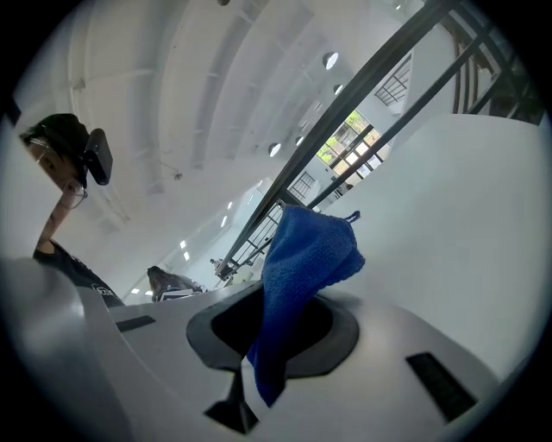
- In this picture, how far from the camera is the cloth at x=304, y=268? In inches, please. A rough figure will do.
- 3 in
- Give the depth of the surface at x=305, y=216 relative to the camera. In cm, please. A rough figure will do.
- 10 cm
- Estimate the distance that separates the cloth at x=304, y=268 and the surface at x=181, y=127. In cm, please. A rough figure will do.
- 402 cm
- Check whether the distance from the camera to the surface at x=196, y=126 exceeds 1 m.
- Yes
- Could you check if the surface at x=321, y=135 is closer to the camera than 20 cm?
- No
